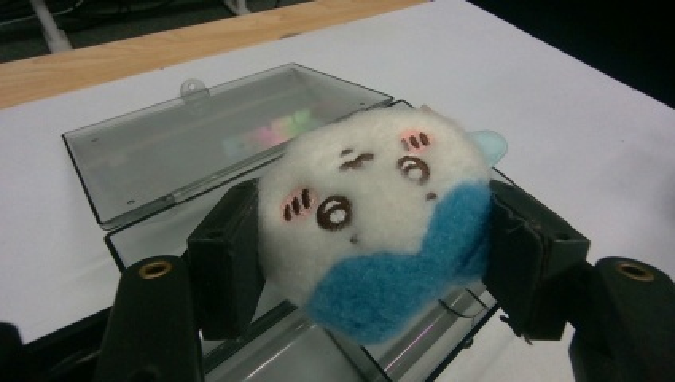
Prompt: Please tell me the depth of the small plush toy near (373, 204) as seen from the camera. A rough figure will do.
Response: 7 cm

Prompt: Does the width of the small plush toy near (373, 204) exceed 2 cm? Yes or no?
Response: Yes

